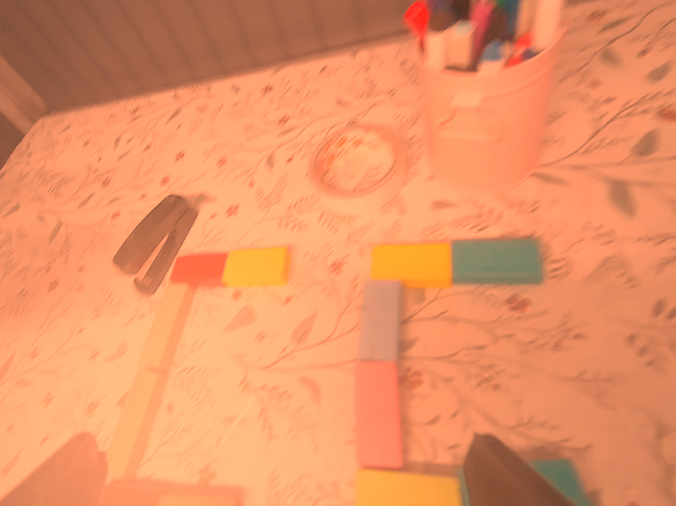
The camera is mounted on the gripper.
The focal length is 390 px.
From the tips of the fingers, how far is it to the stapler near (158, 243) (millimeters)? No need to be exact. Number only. 338
